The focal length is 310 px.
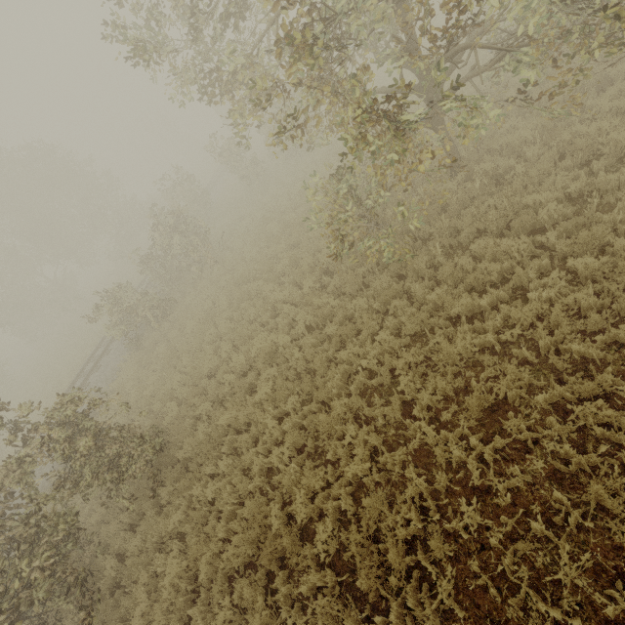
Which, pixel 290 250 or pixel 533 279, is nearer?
pixel 533 279

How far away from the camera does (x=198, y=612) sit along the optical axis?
6.05 metres

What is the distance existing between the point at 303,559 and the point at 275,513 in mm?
917

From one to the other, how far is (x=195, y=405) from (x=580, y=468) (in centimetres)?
919

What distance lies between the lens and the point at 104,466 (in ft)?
25.7

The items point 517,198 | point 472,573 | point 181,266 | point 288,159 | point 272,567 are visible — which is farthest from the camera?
point 288,159

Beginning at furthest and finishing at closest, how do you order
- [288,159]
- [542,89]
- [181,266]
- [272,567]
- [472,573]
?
1. [288,159]
2. [181,266]
3. [542,89]
4. [272,567]
5. [472,573]

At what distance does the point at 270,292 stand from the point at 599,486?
32.2ft

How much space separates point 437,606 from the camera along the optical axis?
4418mm

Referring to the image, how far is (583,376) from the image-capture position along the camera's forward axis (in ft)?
16.7

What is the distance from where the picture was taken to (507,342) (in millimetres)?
6109

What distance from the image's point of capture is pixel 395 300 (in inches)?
305

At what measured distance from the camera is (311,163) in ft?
63.0

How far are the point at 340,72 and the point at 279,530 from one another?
8.93 meters

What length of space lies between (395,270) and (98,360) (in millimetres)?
16724

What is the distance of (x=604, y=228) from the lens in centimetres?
591

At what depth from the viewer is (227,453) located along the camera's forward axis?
8.53m

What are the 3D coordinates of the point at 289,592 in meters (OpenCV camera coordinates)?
(-0.41, 4.98, 5.56)

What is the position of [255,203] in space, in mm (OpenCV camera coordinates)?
(-3611, -6882, 19750)

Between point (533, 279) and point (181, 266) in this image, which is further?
point (181, 266)

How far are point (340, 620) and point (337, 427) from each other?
2978mm

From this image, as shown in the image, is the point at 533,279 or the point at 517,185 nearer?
the point at 533,279
